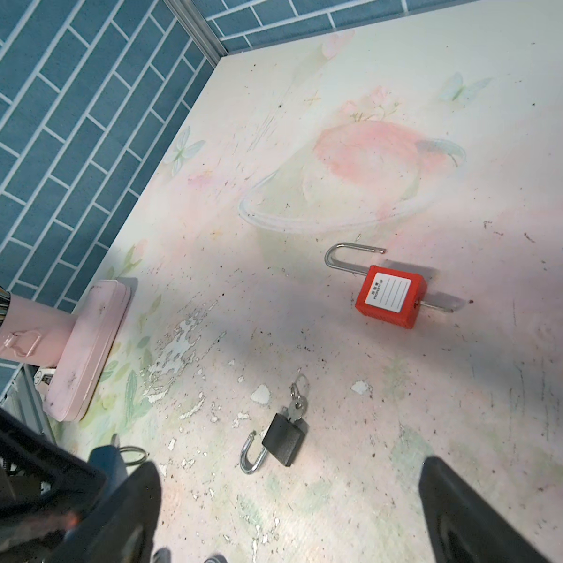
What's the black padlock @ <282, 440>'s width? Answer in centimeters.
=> 3.2 centimeters.
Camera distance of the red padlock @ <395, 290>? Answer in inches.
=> 10.0 inches.
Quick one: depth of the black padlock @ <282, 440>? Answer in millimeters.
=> 271 millimeters.
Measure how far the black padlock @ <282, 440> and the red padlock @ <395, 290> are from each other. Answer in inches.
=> 5.9 inches.
